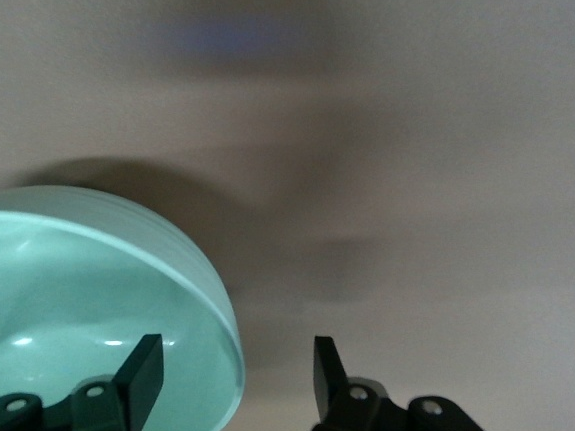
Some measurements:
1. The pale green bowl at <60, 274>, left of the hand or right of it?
left
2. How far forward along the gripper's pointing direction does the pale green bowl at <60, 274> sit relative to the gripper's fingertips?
1.2 cm
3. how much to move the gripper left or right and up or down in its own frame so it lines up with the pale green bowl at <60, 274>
8.1 cm left, 3.1 cm up
